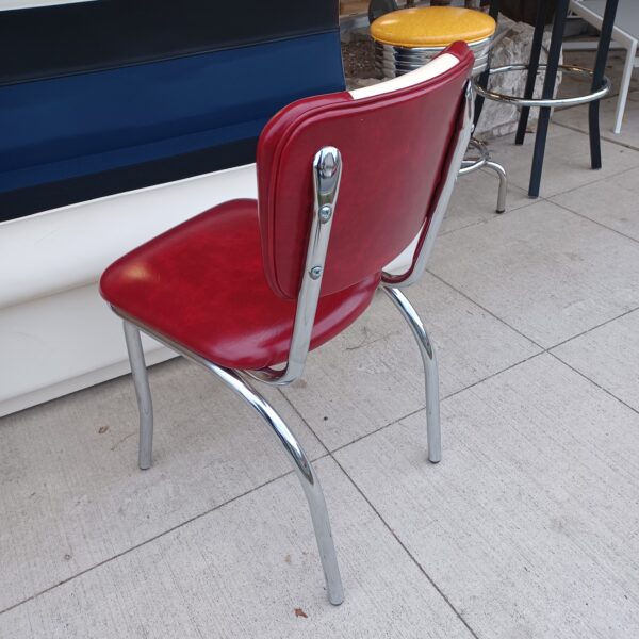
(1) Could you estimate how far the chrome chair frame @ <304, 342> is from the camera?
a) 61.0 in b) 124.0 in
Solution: a
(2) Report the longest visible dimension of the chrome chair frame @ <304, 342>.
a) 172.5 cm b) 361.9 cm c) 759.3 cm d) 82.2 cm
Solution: d
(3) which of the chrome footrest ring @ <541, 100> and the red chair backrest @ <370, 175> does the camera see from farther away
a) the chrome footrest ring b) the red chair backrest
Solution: a
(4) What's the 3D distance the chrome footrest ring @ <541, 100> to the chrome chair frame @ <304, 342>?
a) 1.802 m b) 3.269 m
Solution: a
